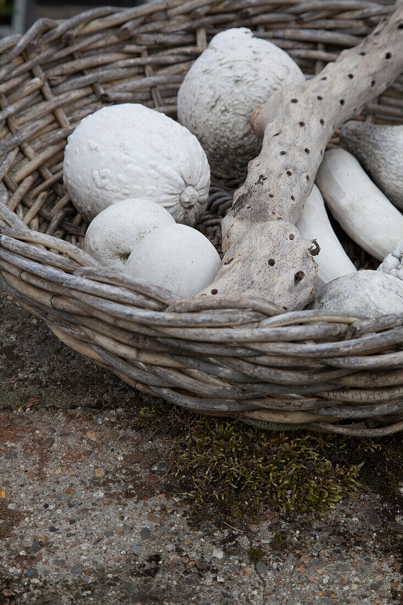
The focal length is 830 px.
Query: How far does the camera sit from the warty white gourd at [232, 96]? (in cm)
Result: 71.3
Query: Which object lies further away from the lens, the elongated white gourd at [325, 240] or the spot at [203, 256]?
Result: elongated white gourd at [325, 240]
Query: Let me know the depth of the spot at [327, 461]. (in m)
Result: 0.512
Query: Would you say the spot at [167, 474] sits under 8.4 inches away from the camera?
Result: No
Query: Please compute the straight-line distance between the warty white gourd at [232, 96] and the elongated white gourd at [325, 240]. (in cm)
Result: 16.0
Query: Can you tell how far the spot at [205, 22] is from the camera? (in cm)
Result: 80.0
